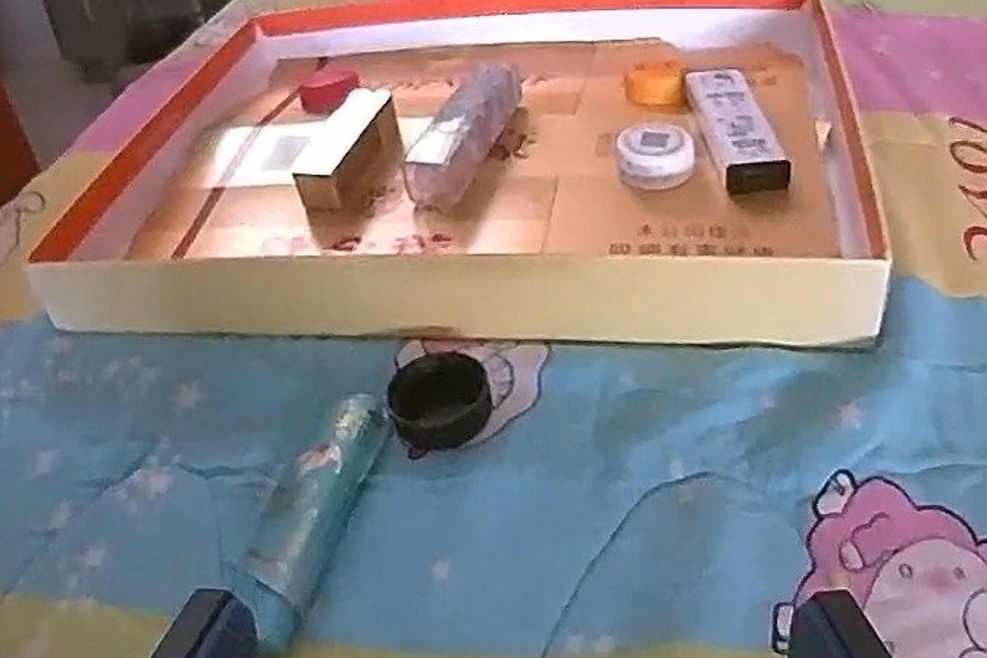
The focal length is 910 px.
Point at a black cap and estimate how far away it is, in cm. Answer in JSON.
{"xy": [439, 400], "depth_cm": 26.5}
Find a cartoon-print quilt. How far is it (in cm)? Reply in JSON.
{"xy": [693, 533], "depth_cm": 22.2}
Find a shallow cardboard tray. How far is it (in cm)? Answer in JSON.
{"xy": [458, 298], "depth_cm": 27.5}
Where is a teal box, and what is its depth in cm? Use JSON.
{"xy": [319, 511], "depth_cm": 23.0}
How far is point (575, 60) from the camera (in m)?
0.420
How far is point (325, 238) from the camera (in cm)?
33.8
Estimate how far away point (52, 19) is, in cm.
219.0
